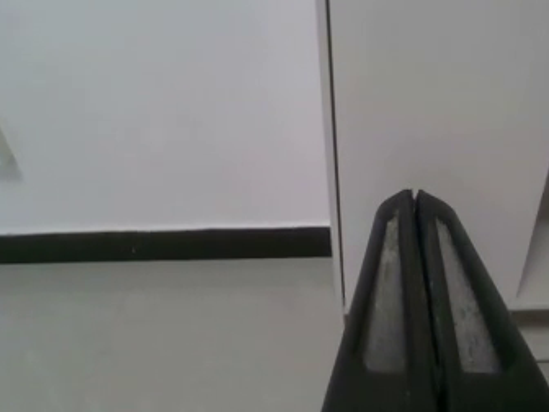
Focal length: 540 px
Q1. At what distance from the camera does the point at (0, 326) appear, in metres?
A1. Depth: 0.952 m.

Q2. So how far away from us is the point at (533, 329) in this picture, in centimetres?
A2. Approximately 76.6 cm.

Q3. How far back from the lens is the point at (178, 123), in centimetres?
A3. Approximately 84.2 cm.

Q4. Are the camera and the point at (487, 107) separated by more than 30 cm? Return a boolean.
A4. True

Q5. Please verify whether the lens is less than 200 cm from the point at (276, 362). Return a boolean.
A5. True

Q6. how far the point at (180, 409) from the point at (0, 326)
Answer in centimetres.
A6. Roughly 36.3 cm.

